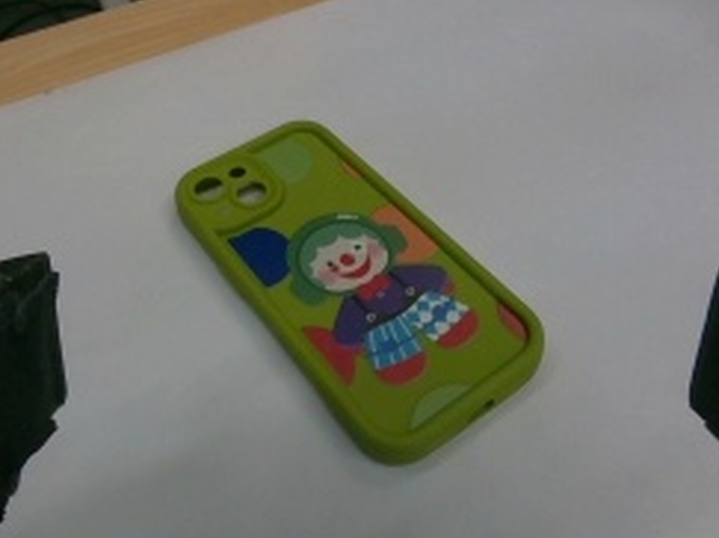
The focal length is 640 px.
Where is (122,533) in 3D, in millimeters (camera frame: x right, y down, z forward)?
(-73, 81, 194)

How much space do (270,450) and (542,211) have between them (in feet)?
0.484

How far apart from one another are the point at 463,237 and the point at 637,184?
3.22 inches

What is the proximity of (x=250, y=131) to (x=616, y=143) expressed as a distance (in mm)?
168

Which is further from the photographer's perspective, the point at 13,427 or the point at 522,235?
the point at 522,235

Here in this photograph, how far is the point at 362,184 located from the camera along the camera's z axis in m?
0.268

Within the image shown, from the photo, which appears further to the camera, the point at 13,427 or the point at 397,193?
the point at 397,193

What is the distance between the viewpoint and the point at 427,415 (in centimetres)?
20.7

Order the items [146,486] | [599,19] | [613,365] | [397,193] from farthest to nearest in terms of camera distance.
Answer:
[599,19] > [397,193] > [613,365] > [146,486]

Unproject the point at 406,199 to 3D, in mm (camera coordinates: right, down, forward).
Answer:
(18, -28, 259)

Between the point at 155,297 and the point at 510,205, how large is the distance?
150mm

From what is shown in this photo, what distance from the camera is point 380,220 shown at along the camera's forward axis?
10.06 inches

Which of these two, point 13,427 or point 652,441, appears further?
point 652,441

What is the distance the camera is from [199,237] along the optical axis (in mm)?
258

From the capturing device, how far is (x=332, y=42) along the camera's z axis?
1.133ft

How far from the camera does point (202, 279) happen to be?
251mm

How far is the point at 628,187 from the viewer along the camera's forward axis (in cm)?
27.9

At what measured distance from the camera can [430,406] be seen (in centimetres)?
20.9

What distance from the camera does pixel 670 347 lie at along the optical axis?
233 millimetres

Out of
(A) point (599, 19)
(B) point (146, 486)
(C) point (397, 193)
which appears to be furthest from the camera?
(A) point (599, 19)

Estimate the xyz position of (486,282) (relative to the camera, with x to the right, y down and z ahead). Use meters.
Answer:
(0.045, 0.005, 0.234)

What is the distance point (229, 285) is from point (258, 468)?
0.244 ft

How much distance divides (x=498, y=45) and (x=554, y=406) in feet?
0.670
